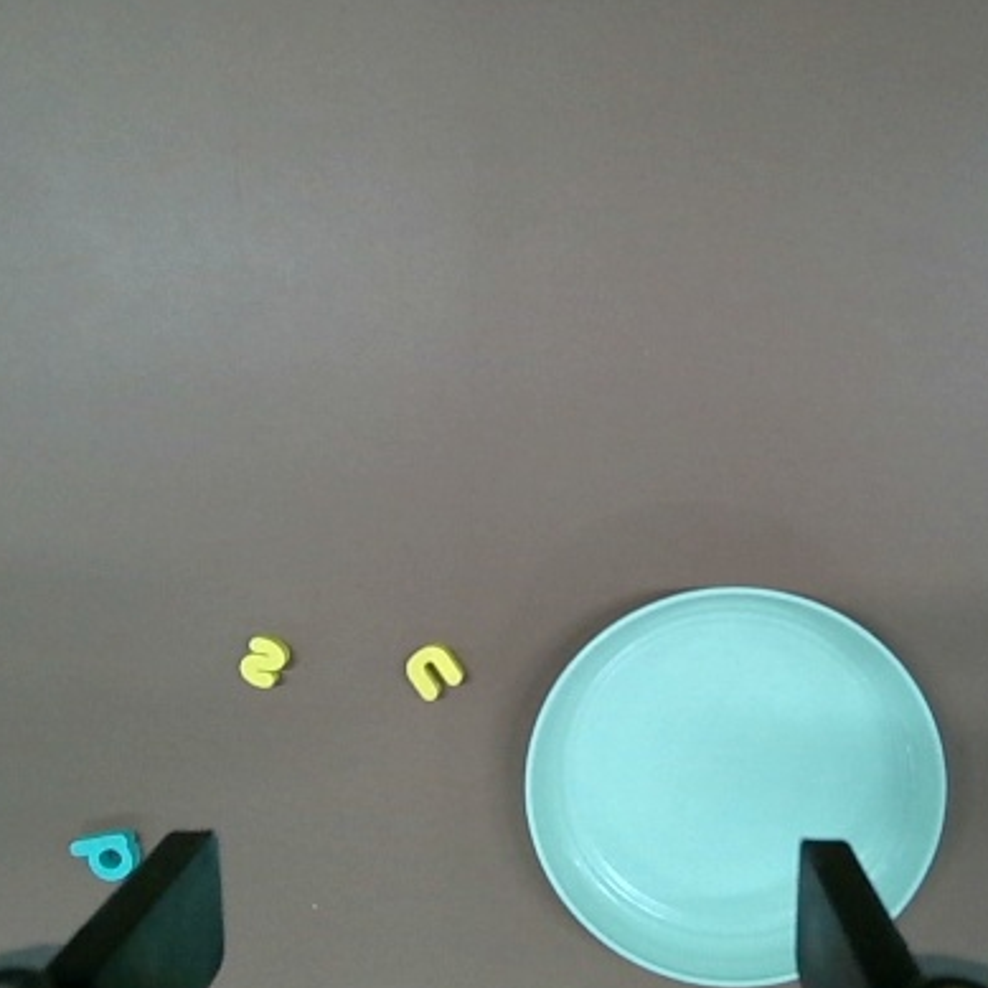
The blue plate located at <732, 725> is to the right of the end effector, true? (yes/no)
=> yes
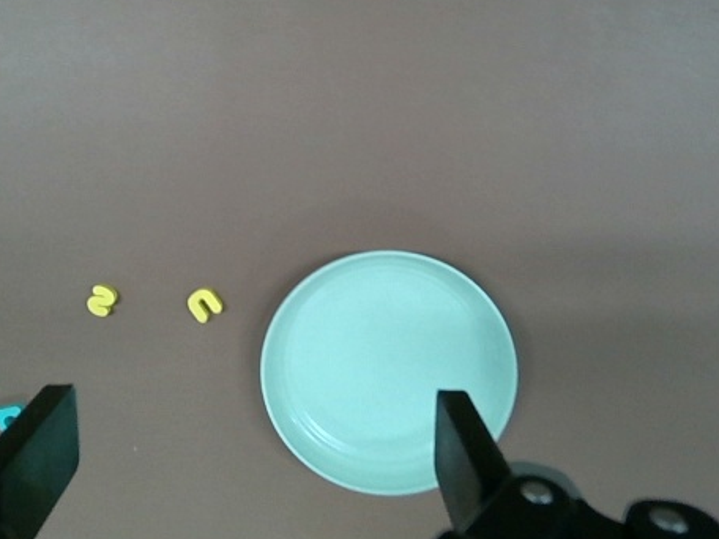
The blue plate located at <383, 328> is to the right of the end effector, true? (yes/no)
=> yes
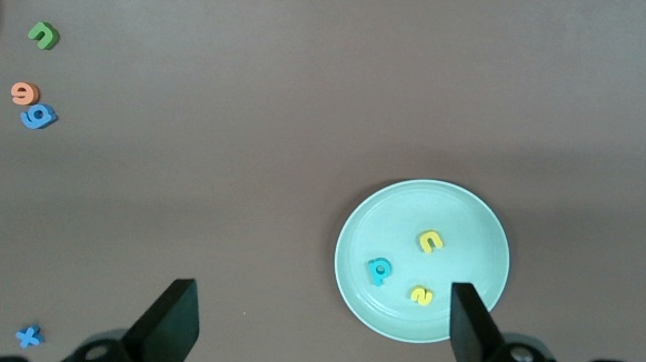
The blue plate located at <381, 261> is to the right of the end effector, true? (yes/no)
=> yes
